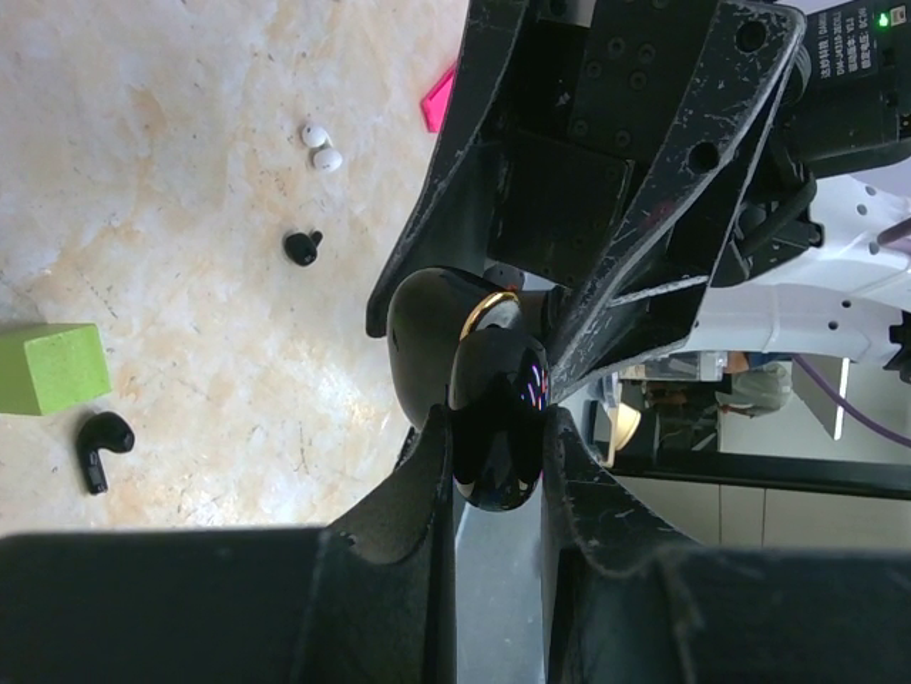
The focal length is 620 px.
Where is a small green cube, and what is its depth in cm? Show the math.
Position in the image: (40, 362)
Edges: (33, 327), (52, 412)
Size in the image = √((52 − 33)² + (412 − 327)²) = 87 px
Real size ≈ 2.8 cm
Depth = focal length × real size ÷ size in the image = 620 × 2.8 ÷ 87 = 20.0 cm
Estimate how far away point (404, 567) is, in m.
0.06
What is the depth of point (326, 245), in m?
0.37
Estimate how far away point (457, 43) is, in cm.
53.6
